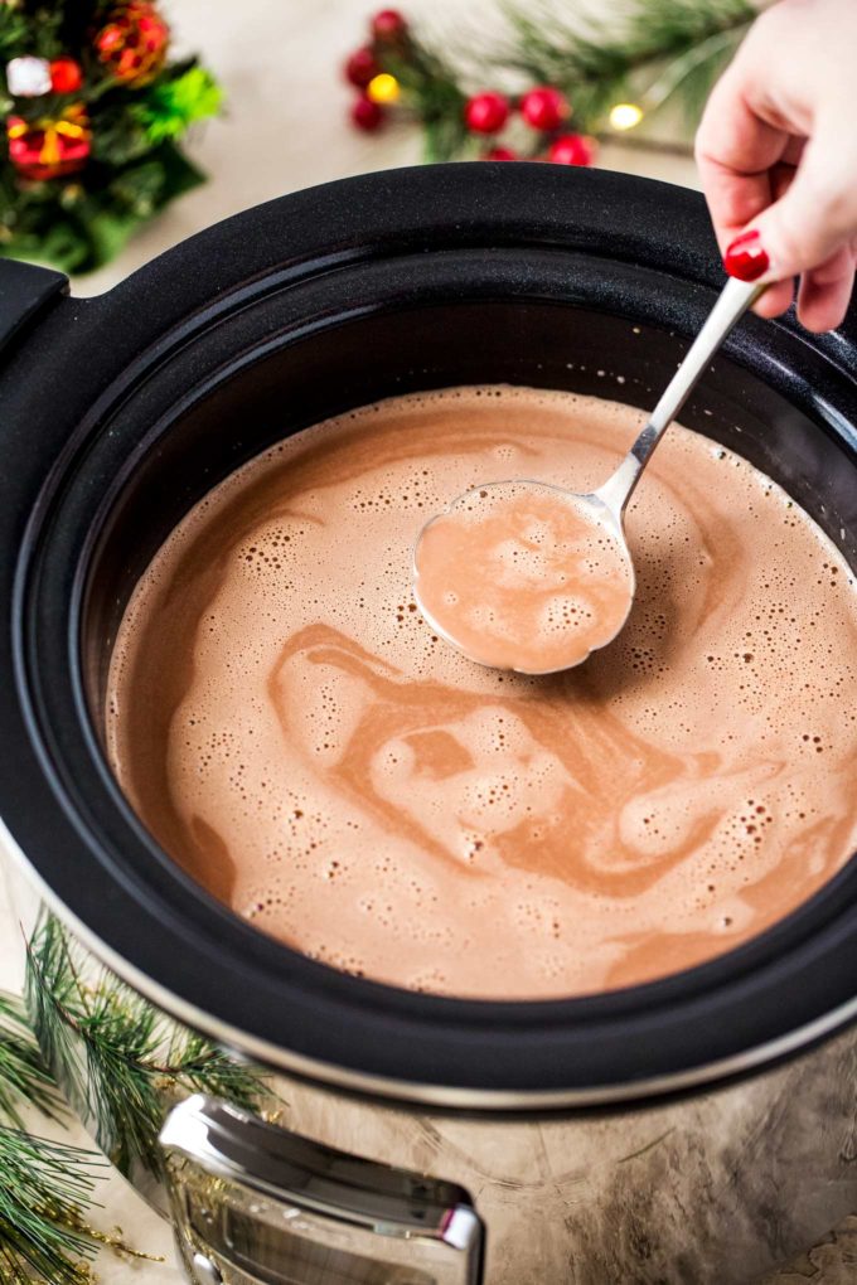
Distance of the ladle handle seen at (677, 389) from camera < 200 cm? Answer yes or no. yes
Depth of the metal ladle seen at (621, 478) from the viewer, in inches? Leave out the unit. 30
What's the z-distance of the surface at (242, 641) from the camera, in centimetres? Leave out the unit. 76
